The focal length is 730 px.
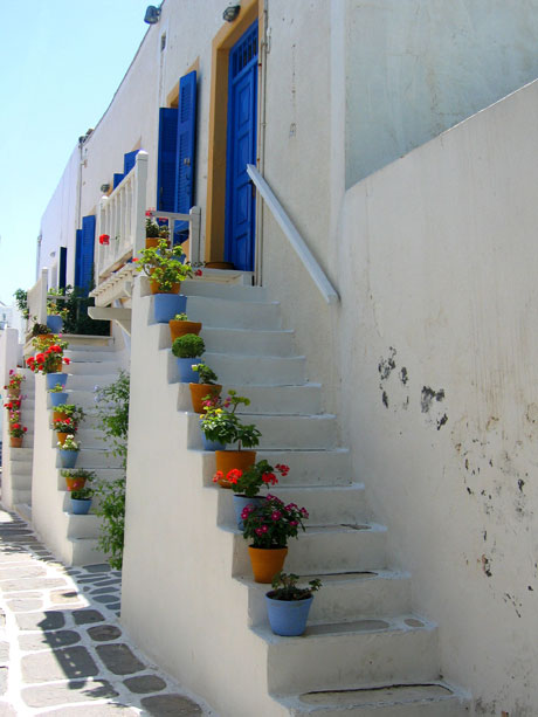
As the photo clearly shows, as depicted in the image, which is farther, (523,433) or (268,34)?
(268,34)

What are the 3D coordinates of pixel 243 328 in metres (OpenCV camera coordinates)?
(-0.21, -0.26, 6.20)

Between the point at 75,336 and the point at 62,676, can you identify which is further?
the point at 75,336

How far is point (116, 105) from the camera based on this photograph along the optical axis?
13.8m

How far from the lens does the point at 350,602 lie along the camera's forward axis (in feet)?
12.9

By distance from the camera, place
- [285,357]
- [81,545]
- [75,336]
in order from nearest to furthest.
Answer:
[285,357] → [81,545] → [75,336]

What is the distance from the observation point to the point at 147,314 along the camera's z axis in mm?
5680

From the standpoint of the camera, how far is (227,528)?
4098mm

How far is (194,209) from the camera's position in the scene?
840cm

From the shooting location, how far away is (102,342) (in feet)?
38.8

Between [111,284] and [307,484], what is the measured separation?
400 cm

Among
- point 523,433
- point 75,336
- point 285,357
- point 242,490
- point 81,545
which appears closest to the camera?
point 523,433

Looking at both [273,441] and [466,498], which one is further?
[273,441]

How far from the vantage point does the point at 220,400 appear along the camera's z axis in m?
4.73

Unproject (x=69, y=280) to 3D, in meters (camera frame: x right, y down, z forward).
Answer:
(-4.29, -1.69, 15.77)

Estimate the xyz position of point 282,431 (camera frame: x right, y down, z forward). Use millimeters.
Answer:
(93, 499, 5043)

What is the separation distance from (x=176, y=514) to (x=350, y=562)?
1243 mm

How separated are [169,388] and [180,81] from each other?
5.57 meters

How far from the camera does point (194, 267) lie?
7.69 meters

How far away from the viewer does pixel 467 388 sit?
11.9 ft

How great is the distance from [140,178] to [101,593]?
3.87m

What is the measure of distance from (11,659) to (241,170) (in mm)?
5263

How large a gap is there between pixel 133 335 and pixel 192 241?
102 inches
